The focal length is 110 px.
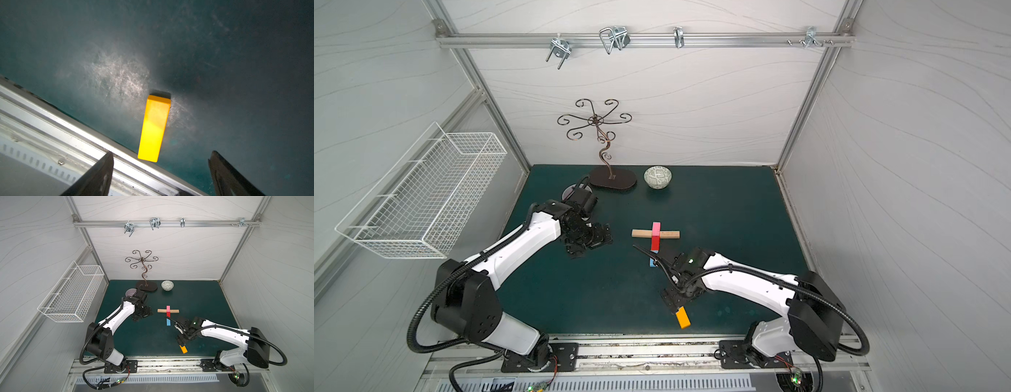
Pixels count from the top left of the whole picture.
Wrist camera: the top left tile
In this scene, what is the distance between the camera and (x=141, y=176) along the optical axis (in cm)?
19.8

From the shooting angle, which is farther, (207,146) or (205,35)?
(207,146)

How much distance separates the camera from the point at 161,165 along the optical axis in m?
0.189

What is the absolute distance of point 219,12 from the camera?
0.372ft

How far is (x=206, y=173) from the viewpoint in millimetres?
190

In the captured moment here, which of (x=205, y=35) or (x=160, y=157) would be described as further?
(x=160, y=157)

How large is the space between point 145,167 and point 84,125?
11.9 cm

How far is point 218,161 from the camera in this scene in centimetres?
8.2

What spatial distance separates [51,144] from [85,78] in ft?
0.443

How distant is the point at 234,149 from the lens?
6.66 inches

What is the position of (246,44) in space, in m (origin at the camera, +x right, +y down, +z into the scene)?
(0.097, -0.054, 0.121)

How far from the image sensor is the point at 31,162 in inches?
7.93

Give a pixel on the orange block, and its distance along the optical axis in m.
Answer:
(155, 129), 0.146 m

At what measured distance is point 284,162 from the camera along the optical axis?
172mm

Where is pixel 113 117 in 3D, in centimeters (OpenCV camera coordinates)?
(-6.6, 2.9, 16.3)

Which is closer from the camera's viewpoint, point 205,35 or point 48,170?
point 205,35

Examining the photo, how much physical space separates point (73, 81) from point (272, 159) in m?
0.314

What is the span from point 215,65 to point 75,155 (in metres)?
0.255
